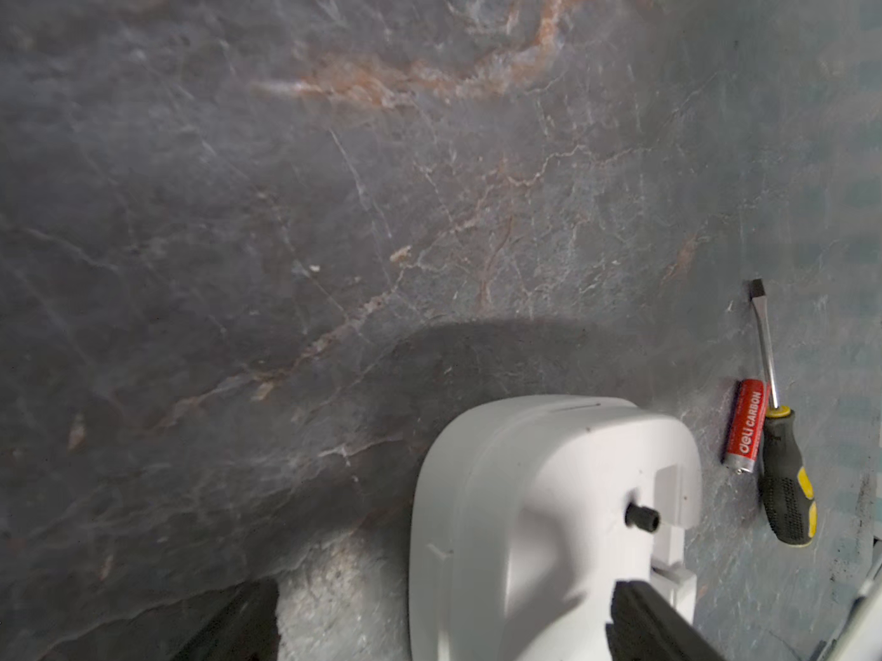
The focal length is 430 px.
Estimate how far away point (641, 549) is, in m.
0.121
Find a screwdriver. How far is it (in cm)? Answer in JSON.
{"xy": [786, 490], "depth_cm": 25.5}
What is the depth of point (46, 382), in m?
0.073
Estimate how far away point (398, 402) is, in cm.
11.5
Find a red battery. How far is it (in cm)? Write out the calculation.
Position in the image: (752, 392)
Edges: (737, 470), (757, 379)
Apparent span = √((757 - 737)² + (470 - 379)²) = 93 px
Actual span ≈ 4.8 cm
Distance from the camera = focal length × actual span / apparent span = 430 × 4.8 / 93 = 22.2 cm
